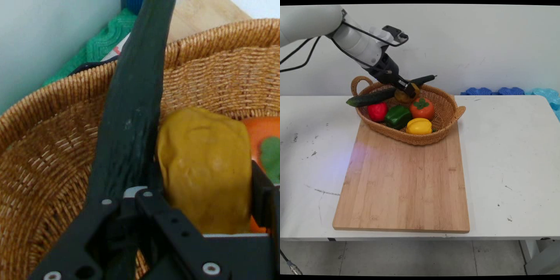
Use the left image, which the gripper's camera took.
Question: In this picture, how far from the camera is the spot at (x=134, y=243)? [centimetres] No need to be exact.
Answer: 14

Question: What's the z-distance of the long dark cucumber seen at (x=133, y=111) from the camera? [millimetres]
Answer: 203

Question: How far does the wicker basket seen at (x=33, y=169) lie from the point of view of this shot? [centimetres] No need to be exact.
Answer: 26

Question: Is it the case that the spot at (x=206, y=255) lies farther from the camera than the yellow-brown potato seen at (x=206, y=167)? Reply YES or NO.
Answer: NO

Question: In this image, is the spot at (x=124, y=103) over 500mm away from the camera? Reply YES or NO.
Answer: NO

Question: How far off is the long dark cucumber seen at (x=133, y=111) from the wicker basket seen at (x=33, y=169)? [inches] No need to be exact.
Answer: 4

